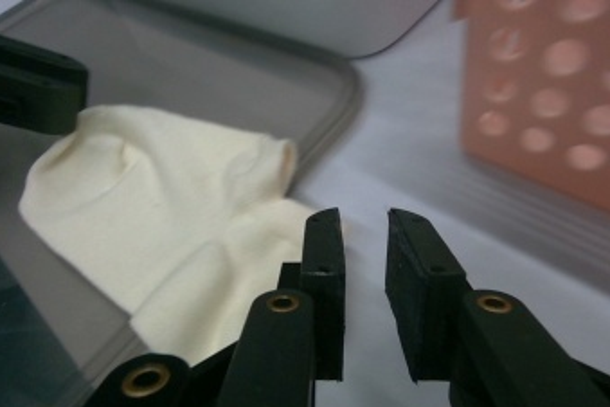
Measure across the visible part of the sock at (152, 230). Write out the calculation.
Physical size ≈ 8.2 cm
Endpoints: (99, 289), (245, 132)
Size in the image = √((245 − 99)² + (289 − 132)²) = 214 px
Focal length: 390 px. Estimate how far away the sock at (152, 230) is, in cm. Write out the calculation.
Depth = focal length × physical size ÷ size in the image = 390 × 8.2 ÷ 214 = 14.9 cm
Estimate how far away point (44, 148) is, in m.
0.207
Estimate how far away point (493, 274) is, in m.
0.127
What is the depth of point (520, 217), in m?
0.136
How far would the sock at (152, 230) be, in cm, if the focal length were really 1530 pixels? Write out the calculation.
Depth = focal length × physical size ÷ size in the image = 1530 × 8.2 ÷ 214 = 58.6 cm
